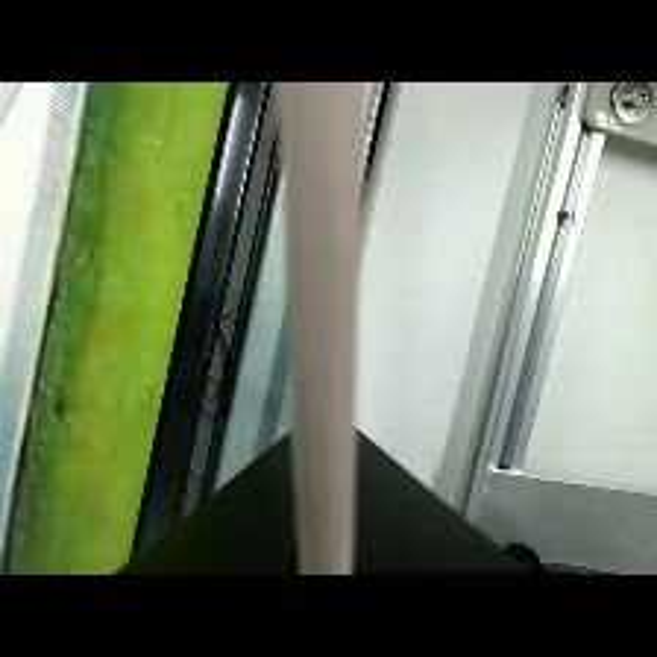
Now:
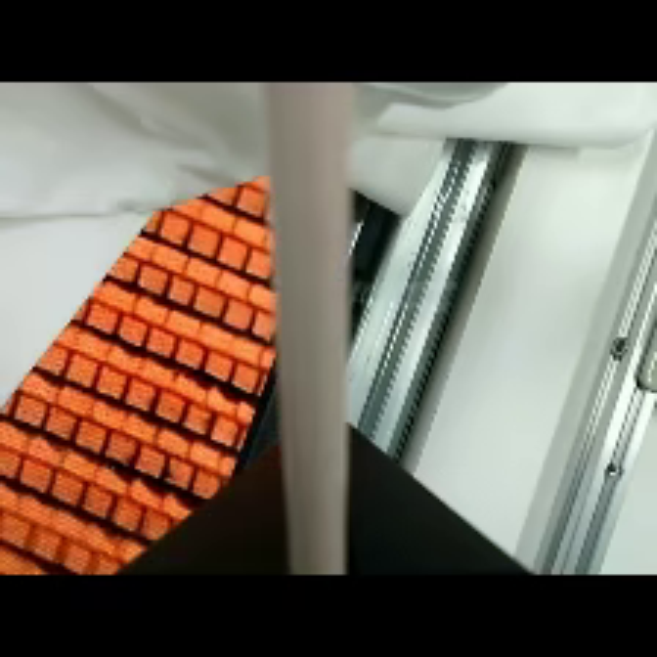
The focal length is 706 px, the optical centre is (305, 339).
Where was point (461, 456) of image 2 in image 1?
[416, 203]
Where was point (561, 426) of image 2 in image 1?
[517, 164]
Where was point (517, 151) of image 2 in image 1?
out of view
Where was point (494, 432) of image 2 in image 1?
[447, 176]
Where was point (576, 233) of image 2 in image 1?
out of view
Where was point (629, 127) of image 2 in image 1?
out of view
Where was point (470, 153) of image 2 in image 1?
out of view
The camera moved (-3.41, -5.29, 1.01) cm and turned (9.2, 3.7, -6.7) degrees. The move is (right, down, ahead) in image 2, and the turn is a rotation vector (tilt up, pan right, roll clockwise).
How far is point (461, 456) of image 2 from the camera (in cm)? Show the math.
Same point in image 1: (416, 203)
Lens distortion: small
Corrected for the turn = (416, 203) rotated by (-9.2, -3.7, 6.7) degrees = (376, 329)
Parallax in y = 329 - 456 = -127 px
Pixels from centre = 329 - 339 = -10 px
Depth = (focal length * move down - pixels from centre * move ahead) / parallax = (706 * (-5.29) - (-10) * 1.01) / (-127) = (-3734.74 - (-10.1)) / (-127) = -3724.64 / (-127) = 29.3 cm
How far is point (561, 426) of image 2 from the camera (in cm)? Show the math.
Same point in image 1: (517, 164)
Lens distortion: small
Corrected for the turn = (517, 164) rotated by (-9.2, -3.7, 6.7) degrees = (476, 304)
Parallax in y = 304 - 426 = -122 px
Pixels from centre = 304 - 339 = -35 px
Depth = (focal length * move down - pixels from centre * move ahead) / parallax = (706 * (-5.29) - (-35) * 1.01) / (-122) = (-3734.74 - (-35.35)) / (-122) = -3699.39 / (-122) = 30.3 cm
